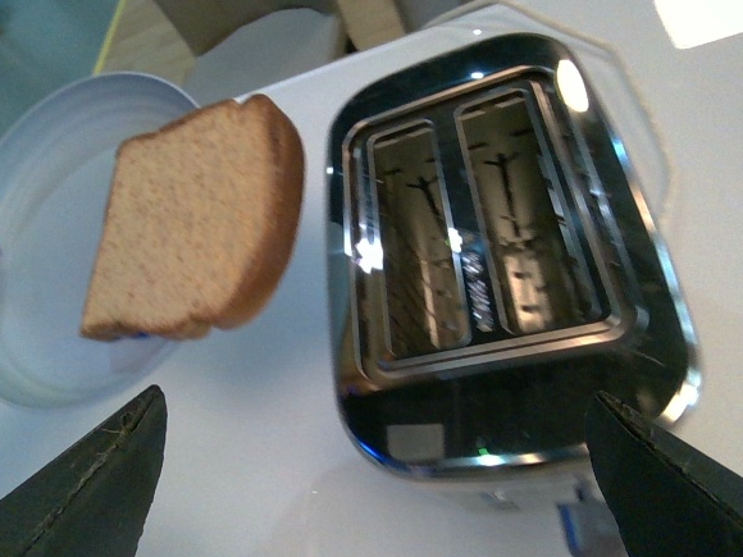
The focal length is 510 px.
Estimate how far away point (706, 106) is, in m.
0.438
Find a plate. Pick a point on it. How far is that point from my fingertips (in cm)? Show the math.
Where the fingertips would meet: pixel (373, 408), depth ≈ 10.0 cm
Plate: pixel (18, 231), depth ≈ 34.1 cm
Forward = object depth - fingertip depth = 34.1 - 10.0 = 24.1 cm
Right of the fingertips ≈ -22.0 cm
Down from the fingertips ≈ -6.5 cm
Distance = √(forward² + right² + down²) = √(24.1² + (-22.0)² + (-6.5)²) = 33.3 cm
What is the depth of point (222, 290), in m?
0.210
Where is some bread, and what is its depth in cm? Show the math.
Location: (199, 217)
Edges: (174, 339), (227, 100)
Size in pixels = √((227 - 174)² + (339 - 100)²) = 245 px
Physical size ≈ 11.7 cm
Depth = focal length × physical size / size in pixels = 510 × 11.7 / 245 = 24.4 cm
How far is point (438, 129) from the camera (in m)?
0.292
